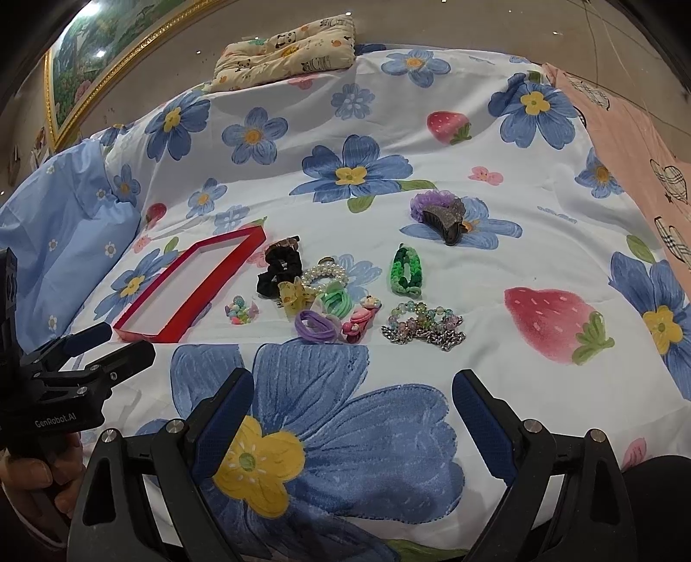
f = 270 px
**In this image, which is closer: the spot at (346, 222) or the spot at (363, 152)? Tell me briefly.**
That's the spot at (346, 222).

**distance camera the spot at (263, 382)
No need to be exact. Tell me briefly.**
Roughly 20 cm from the viewpoint.

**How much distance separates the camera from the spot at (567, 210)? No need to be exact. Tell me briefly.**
Its depth is about 37 cm.

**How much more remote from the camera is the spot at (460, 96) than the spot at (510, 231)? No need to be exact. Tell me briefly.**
Approximately 17 cm.

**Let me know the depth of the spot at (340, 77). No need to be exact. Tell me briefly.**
It's roughly 51 cm from the lens.

